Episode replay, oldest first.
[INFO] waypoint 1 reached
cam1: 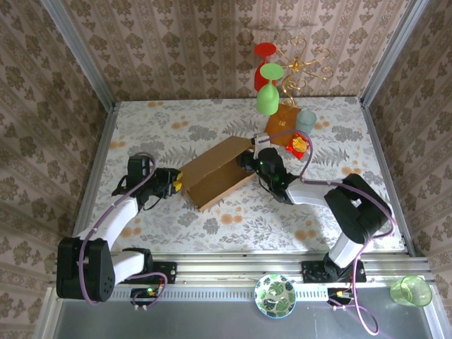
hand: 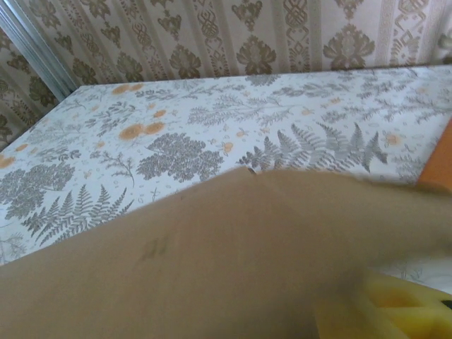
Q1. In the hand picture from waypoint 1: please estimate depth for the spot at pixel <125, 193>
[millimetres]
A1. 340 mm

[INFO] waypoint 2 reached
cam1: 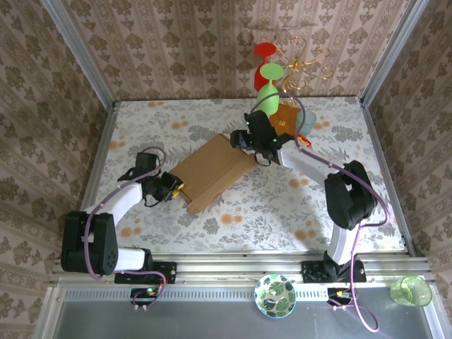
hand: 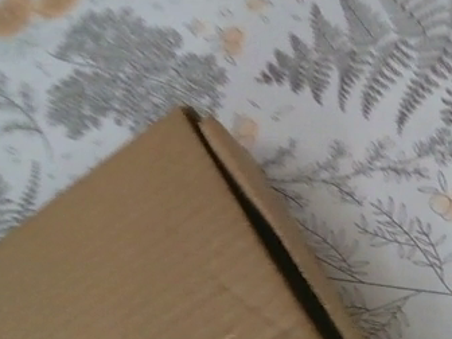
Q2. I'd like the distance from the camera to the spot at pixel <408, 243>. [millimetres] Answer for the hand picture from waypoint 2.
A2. 226 mm

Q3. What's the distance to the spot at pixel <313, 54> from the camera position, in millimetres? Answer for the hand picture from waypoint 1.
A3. 421 mm

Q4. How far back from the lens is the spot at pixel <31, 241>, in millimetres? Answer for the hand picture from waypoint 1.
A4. 325 mm

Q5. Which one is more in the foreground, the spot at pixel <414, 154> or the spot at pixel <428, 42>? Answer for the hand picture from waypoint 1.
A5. the spot at pixel <414, 154>

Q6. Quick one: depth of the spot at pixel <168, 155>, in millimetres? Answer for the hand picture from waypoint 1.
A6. 370 mm

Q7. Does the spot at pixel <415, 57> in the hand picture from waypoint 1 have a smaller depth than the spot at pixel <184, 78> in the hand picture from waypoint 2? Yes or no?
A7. no

